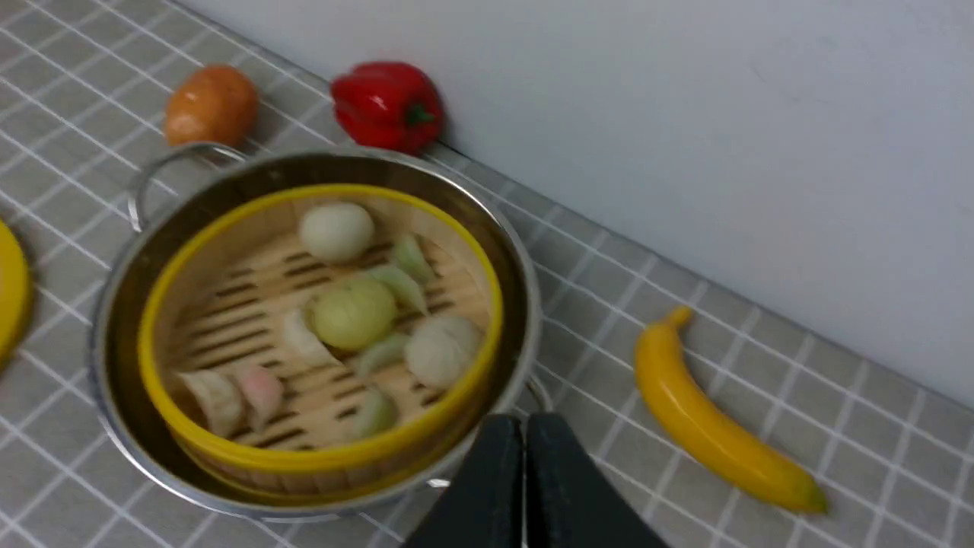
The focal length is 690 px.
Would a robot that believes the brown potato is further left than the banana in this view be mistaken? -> no
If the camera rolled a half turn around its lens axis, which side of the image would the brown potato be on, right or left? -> right
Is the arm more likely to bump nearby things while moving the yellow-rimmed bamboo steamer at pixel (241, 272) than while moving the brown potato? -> yes
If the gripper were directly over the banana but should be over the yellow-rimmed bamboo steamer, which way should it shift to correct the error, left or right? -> left
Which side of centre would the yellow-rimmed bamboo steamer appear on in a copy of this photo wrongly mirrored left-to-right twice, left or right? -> left
